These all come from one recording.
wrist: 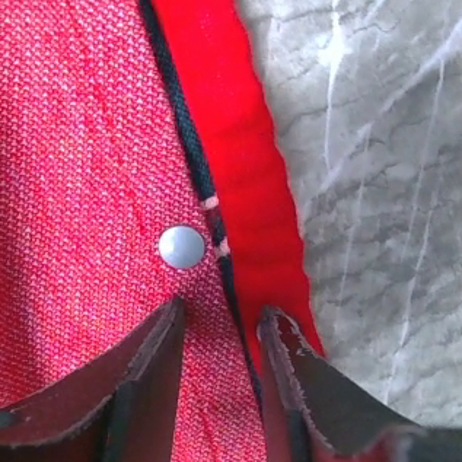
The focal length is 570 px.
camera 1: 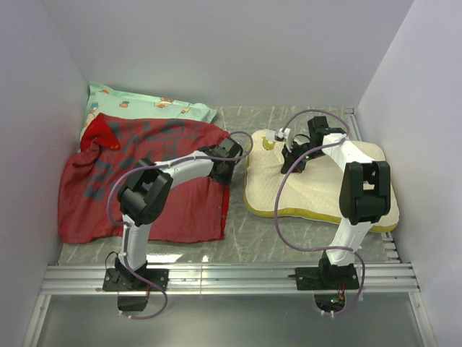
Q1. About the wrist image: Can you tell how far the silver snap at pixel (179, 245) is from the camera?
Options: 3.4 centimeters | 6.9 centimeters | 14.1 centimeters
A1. 14.1 centimeters

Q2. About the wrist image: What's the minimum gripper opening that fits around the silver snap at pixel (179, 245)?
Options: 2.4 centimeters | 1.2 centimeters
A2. 1.2 centimeters

